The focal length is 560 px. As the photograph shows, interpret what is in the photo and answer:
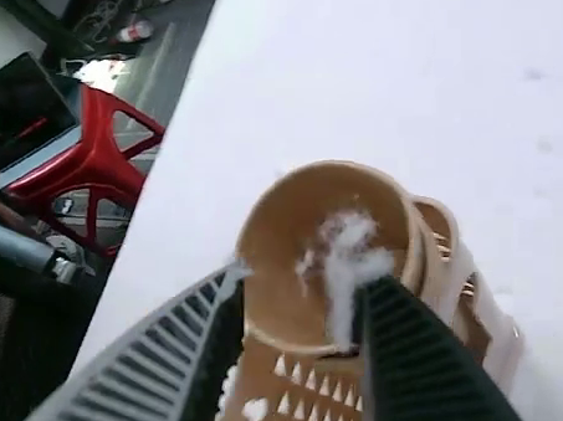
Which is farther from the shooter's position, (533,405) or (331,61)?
(331,61)

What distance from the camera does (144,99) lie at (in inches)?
79.94

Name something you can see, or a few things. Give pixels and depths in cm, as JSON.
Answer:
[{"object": "paper cup", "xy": [306, 221], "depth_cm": 23.5}, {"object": "basket", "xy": [489, 330], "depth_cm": 27.5}]

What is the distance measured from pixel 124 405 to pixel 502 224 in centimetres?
33.0

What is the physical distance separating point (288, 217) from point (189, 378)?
0.139 m

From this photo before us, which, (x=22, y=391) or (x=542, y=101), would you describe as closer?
(x=542, y=101)

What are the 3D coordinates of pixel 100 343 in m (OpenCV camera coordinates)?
(-0.161, 0.118, 0.505)

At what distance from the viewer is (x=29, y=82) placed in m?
1.246

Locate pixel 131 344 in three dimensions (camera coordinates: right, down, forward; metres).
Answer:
(-0.027, 0.024, 0.103)

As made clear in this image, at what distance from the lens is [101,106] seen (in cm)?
138.1

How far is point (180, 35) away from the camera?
6.893 feet

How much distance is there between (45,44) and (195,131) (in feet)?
6.709

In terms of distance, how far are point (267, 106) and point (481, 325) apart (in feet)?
1.072

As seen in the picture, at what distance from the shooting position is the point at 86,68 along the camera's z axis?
2337 millimetres

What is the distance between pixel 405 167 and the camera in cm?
42.7

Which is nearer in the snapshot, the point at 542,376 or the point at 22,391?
the point at 542,376

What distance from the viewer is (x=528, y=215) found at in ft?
1.201

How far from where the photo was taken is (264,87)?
1.794 ft
